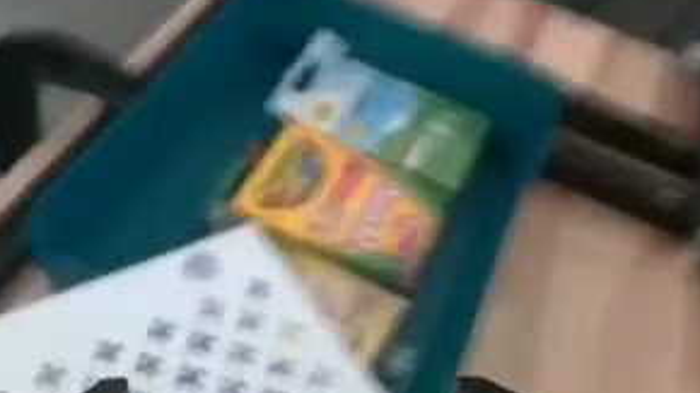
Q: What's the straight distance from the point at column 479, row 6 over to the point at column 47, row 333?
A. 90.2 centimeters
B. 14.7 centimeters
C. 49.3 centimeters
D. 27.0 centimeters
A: C
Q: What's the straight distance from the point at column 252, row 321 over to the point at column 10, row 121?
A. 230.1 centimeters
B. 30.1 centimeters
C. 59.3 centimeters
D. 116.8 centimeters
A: B
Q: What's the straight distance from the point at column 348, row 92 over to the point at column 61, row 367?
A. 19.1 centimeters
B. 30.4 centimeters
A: B
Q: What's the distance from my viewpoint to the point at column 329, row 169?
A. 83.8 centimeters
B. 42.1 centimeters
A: B
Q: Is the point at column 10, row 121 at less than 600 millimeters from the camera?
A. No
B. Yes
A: B
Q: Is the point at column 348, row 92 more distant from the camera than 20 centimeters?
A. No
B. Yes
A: B
